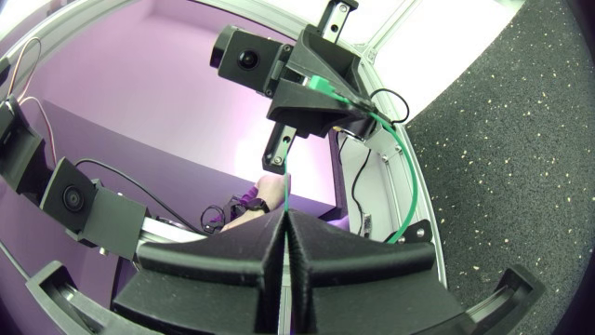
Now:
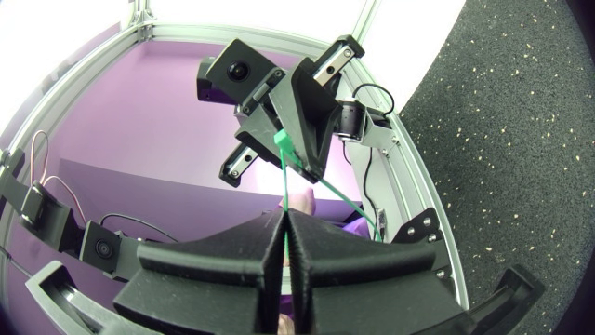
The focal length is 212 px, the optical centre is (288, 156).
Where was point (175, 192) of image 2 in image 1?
[150, 157]
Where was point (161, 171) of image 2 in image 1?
[140, 133]
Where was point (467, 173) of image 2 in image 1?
[465, 193]
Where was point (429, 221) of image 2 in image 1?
[422, 232]
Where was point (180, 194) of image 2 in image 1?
[155, 160]
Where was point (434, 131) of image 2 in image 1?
[439, 148]
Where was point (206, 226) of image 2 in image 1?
[173, 199]
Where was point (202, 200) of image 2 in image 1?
[175, 171]
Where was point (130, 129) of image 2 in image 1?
[119, 84]
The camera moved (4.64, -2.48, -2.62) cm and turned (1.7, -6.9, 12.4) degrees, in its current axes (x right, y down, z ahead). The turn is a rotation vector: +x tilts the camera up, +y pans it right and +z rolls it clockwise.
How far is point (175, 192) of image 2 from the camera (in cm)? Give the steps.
In image 1: (150, 157)
Lens distortion: too large to triangulate
Depth by eye ≈ 130.5 cm
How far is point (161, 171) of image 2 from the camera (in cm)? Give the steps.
In image 1: (140, 133)
Lens distortion: too large to triangulate
Depth by eye ≈ 125.7 cm
